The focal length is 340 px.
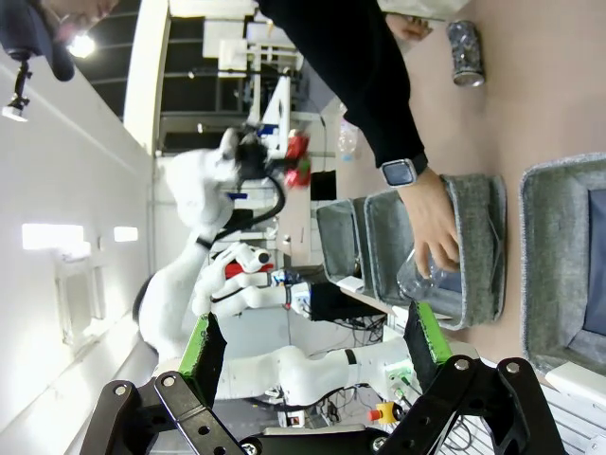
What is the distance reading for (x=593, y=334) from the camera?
28.1cm

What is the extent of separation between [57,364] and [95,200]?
64.63 inches

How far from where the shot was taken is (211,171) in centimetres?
75.2

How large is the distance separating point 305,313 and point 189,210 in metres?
1.388

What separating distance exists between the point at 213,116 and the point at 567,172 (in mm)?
6050

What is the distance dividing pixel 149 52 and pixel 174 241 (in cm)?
328.2

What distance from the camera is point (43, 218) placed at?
189.5cm

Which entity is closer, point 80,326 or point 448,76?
point 448,76

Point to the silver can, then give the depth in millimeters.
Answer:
[463, 52], 441 millimeters

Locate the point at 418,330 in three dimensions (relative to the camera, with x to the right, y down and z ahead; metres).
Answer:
(0.045, 0.038, 0.127)

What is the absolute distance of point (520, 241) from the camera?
418mm

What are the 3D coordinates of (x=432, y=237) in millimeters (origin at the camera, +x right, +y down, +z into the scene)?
(187, 4, 479)

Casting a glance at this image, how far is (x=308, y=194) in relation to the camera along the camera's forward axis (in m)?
1.984

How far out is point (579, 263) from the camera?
304 millimetres

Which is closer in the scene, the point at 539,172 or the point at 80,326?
the point at 539,172

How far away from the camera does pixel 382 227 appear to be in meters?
0.702

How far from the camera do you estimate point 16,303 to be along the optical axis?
147.7 cm

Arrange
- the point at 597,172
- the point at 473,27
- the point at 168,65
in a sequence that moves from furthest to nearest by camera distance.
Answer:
the point at 168,65, the point at 473,27, the point at 597,172
